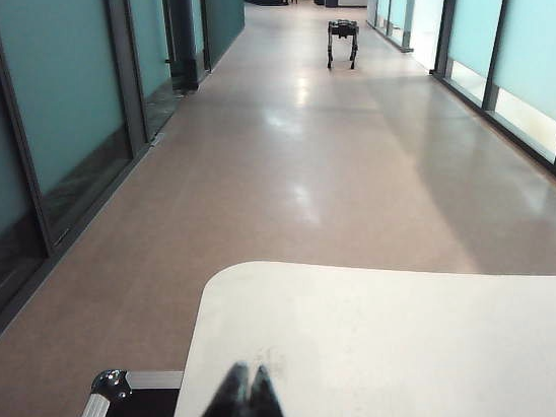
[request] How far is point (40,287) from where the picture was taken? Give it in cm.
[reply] 148.6cm.
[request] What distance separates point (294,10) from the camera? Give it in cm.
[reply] 577.1cm.
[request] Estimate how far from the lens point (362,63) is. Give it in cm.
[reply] 434.9cm.
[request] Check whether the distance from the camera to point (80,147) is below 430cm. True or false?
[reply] True.
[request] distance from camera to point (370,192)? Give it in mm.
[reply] 2062mm.
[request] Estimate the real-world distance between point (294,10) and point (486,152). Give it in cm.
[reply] 405.0cm.
